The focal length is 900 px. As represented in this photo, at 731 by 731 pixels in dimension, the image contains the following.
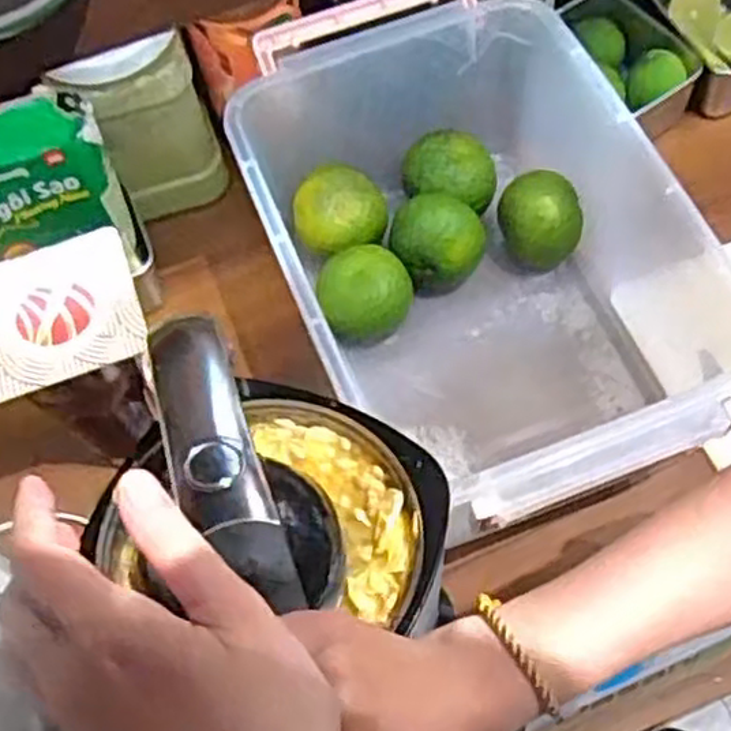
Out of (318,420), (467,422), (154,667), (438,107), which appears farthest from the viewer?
(438,107)

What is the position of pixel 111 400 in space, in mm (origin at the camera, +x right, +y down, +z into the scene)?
(-169, 26, 612)

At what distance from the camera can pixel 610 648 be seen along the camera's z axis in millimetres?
320

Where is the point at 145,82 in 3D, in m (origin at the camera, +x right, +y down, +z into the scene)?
(-0.158, -0.200, 0.698)

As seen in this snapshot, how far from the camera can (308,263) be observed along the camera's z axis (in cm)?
71.5

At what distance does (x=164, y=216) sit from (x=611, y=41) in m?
0.413

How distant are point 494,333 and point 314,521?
33.7 cm

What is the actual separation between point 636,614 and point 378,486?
0.153m

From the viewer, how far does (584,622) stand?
0.324 meters

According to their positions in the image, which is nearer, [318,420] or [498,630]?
[498,630]

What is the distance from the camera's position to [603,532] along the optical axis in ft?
2.005

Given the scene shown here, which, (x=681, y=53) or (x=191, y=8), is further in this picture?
(x=681, y=53)

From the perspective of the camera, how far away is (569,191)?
68.6 cm

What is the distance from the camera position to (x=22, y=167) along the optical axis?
64.0 cm

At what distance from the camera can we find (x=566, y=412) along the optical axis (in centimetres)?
66.2

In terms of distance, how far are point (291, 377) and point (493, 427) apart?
0.162 meters

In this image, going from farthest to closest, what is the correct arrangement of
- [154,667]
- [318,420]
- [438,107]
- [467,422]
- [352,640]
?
[438,107] → [467,422] → [318,420] → [352,640] → [154,667]

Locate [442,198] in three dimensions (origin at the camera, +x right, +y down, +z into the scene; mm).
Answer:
(60, -122, 701)

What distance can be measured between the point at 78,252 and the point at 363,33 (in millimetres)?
269

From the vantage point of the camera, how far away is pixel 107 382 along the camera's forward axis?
605 mm

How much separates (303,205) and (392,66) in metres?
0.120

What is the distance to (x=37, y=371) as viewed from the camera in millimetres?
549
